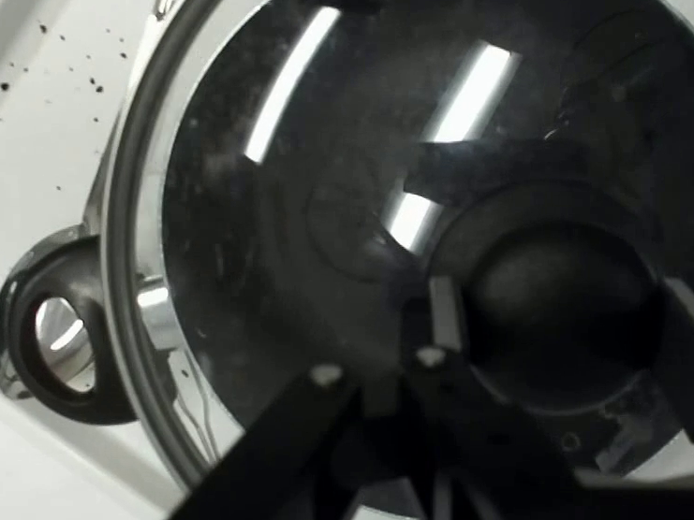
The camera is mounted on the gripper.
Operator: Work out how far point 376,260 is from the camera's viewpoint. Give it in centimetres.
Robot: Estimated at 20.8 centimetres.
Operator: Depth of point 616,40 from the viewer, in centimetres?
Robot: Maybe 19.6 centimetres.
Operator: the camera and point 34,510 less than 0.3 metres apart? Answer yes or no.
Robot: no
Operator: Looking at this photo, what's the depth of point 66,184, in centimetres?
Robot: Looks like 43.3 centimetres.
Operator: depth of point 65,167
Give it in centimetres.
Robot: I'd estimate 43.1 centimetres.
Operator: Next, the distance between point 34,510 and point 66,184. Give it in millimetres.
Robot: Roughly 213 millimetres in a straight line.
